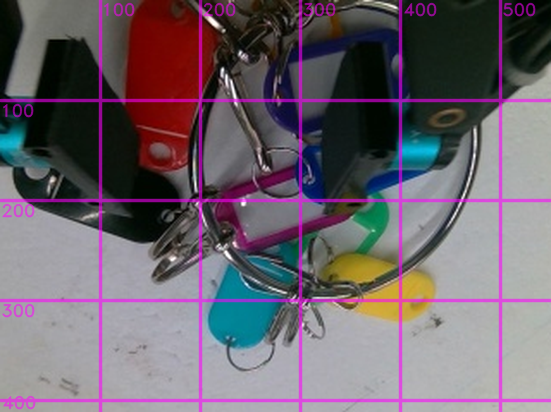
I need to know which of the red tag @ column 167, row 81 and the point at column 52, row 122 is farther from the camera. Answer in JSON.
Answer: {"answer": "red tag @ column 167, row 81"}
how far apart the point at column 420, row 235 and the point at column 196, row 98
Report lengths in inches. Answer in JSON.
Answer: {"answer_in": 3.5}
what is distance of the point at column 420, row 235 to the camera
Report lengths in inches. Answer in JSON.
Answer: {"answer_in": 5.2}
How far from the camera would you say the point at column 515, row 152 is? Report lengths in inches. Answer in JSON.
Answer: {"answer_in": 4.9}
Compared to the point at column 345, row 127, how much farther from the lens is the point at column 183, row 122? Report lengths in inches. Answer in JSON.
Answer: {"answer_in": 1.2}
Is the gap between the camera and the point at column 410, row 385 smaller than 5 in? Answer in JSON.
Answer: {"answer": false}
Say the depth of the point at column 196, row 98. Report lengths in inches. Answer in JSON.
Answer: {"answer_in": 4.0}
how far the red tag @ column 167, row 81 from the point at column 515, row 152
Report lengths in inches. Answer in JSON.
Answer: {"answer_in": 4.4}
